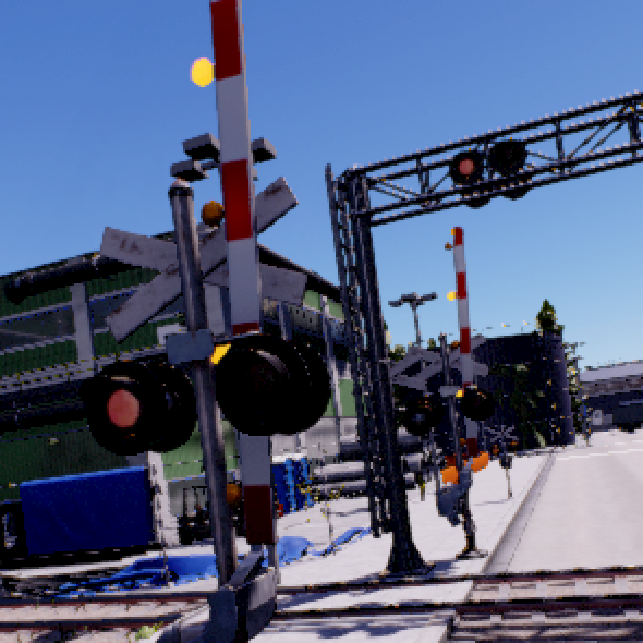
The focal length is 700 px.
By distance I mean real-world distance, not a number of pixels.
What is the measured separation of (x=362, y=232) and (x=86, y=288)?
87.1ft

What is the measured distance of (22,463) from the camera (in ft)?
94.8

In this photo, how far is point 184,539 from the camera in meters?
26.4

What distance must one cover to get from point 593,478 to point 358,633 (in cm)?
2680

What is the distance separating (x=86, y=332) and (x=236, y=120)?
34517 mm

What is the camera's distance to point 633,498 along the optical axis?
2411 centimetres

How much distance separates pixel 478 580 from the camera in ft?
41.7

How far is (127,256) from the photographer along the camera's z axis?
6169 mm

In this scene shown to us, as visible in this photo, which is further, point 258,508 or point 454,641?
point 454,641

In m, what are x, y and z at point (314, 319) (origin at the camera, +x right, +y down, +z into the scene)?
(-0.47, 0.21, 49.39)

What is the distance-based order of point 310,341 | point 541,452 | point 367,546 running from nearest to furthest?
point 367,546
point 310,341
point 541,452

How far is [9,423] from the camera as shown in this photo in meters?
36.1

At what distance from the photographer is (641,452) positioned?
48.6 meters

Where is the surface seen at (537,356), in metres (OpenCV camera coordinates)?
(22.69, 4.15, 73.56)

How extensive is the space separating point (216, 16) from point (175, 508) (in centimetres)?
2508

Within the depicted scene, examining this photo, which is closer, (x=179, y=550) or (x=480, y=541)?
(x=480, y=541)

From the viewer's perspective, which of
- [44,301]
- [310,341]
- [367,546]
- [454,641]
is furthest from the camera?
[310,341]

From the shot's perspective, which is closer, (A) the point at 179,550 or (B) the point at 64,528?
(B) the point at 64,528

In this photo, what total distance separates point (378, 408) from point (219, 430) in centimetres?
980

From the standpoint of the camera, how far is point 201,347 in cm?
547

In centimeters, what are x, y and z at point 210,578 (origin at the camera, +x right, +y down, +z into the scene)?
(-298, 692, 1778)

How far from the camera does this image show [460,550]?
53.8ft

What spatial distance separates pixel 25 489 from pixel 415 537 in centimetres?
1095
